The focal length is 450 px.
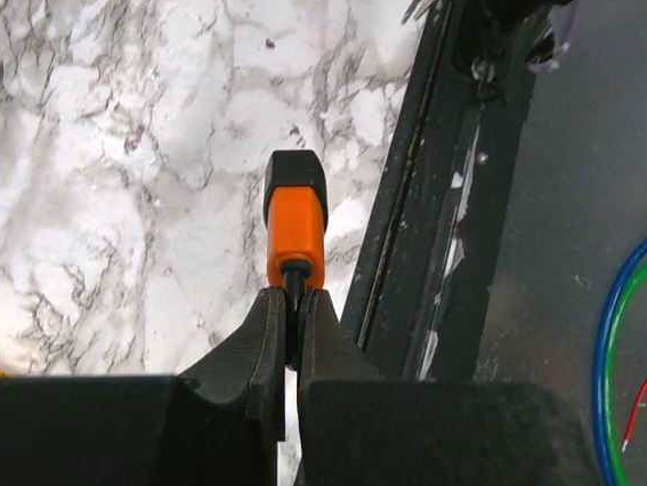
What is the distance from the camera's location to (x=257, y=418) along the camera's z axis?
0.064 metres

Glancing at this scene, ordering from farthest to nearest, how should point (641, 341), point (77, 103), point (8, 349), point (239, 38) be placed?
point (641, 341), point (239, 38), point (77, 103), point (8, 349)

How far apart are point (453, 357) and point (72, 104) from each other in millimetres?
390

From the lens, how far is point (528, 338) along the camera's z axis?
0.478m

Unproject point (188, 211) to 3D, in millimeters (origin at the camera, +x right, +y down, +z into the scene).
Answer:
(-104, -24, 346)

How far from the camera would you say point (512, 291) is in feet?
1.561

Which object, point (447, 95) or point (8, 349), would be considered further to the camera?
point (447, 95)

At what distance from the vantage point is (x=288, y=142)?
387 mm

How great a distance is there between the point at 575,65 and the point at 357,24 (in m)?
0.310

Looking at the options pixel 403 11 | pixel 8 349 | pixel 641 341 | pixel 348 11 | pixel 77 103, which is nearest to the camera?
pixel 8 349

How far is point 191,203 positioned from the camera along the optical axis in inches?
13.66

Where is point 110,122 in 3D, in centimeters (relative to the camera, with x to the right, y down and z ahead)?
(-15.8, -8.9, 32.8)

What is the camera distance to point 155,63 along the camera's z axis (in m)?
0.346

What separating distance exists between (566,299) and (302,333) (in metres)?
0.494

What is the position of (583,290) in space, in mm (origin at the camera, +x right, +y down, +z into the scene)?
(305, 55, 523)

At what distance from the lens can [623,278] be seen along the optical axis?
54.3cm

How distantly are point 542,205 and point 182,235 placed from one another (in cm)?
39.5

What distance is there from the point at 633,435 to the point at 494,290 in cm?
27.1

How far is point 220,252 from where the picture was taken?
0.353 m

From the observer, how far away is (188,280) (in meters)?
0.340

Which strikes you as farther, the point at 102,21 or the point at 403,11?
the point at 403,11

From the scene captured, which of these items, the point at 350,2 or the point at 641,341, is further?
the point at 641,341
